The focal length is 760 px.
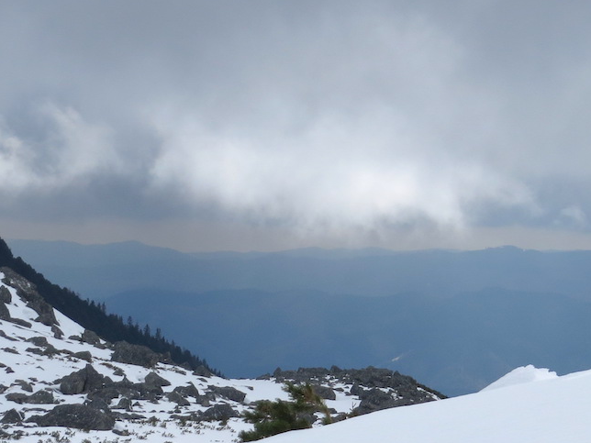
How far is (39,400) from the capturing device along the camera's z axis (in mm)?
41939

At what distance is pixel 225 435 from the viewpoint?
35.7 meters

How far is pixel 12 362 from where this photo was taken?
51.2 meters

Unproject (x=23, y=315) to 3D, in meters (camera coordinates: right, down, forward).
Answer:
(-23.94, 8.53, 70.60)

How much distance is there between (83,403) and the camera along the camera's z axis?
140 ft

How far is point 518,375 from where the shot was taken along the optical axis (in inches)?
821

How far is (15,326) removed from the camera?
64665 millimetres

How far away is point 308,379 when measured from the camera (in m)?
56.8

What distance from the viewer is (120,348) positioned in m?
65.5

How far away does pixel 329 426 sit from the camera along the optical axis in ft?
38.6
